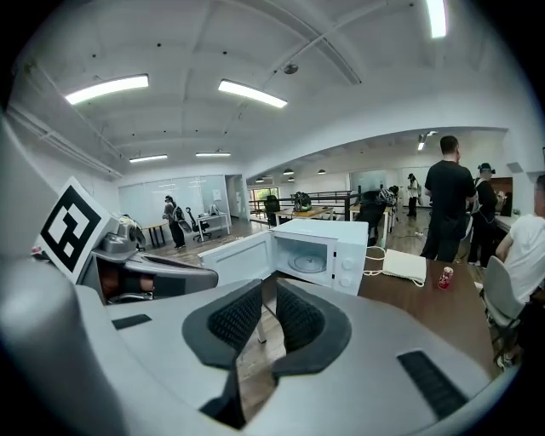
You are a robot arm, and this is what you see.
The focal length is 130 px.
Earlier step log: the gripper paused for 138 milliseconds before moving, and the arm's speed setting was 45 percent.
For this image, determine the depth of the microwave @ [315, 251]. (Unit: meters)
About 0.76 metres
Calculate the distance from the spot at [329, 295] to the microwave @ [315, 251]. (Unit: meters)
About 0.75 metres
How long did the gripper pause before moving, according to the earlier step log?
The gripper paused for 138 milliseconds.
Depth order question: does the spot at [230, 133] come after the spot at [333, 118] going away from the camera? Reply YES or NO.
YES
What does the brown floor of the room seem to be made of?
The floor seems to be made of wood or wood-look planks.
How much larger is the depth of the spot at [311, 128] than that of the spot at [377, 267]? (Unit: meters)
About 2.16 metres
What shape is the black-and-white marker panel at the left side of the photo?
The marker panel is square.
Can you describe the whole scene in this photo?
A wide fisheye view shows a large indoor workspace with a pale ceiling and long bright lights. A gripper with black fingers is in front of a white appliance with its door open, on a brown table. Several people are standing or sitting around the room, with desks and chairs further back.
